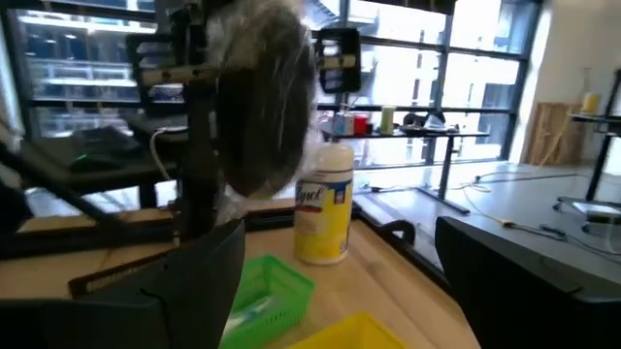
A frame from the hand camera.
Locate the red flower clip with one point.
I can't see the red flower clip here.
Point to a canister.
(x=323, y=206)
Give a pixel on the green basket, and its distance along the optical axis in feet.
(x=262, y=290), 1.6 feet
